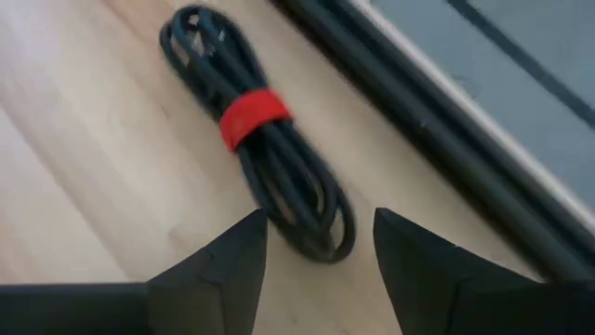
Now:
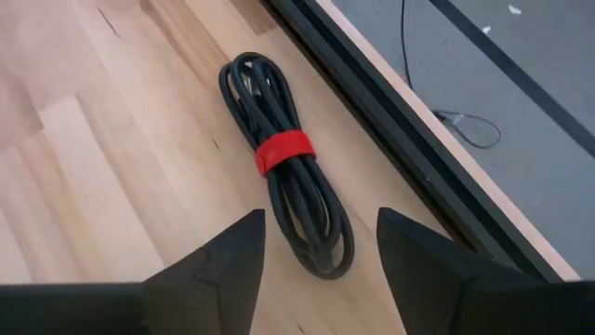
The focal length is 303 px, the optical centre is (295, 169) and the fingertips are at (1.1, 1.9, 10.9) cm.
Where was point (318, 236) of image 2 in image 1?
[310, 216]
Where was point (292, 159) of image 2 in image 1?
[265, 126]
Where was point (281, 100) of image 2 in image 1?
[239, 56]
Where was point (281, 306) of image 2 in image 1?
[273, 299]
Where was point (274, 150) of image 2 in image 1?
[241, 117]
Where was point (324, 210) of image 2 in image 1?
[313, 184]
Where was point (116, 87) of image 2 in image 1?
[30, 52]
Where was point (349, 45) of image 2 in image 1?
out of view
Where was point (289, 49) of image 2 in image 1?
out of view
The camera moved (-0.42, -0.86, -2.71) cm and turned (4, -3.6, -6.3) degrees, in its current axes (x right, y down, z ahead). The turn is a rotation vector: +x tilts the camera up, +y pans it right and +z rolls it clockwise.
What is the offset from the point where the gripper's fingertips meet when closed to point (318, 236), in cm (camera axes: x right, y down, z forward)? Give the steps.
Match in image 1: (310, 216)
Lens distortion: small
Corrected for the turn = (310, 216) rotated by (-4, 3.6, 6.3) degrees = (323, 241)
Parallax in x = 323 - 318 = 5 px, too small to triangulate
Estimated depth ≈ 13.8 cm
Right of the camera = (x - centre x) × depth / focal length = (318 - 295) × 13.8 / 303 = 1.0 cm
Down from the camera = (y - centre y) × depth / focal length = (236 - 169) × 13.8 / 303 = 3.1 cm
From the fingertips = (right, down, depth) - fingertips = (1.0, 3.1, 13.8) - (1.1, 1.9, 10.9) = (-0.1, 1.2, 2.9) cm
Is that point where the fingertips would close? no
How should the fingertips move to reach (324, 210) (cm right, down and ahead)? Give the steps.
Match in image 1: (313, 184)
Lens distortion: small
Corrected for the turn = (313, 184) rotated by (-4, 3.6, 6.3) degrees = (329, 208)
Parallax in x = 329 - 324 = 5 px, too small to triangulate
Estimated depth ≈ 14.3 cm
Right of the camera = (x - centre x) × depth / focal length = (324 - 295) × 14.3 / 303 = 1.4 cm
Down from the camera = (y - centre y) × depth / focal length = (210 - 169) × 14.3 / 303 = 1.9 cm
From the fingertips = (right, down, depth) - fingertips = (1.4, 1.9, 14.3) - (1.1, 1.9, 10.9) = (0.3, 0.0, 3.4) cm
Is that point where the fingertips would close? no
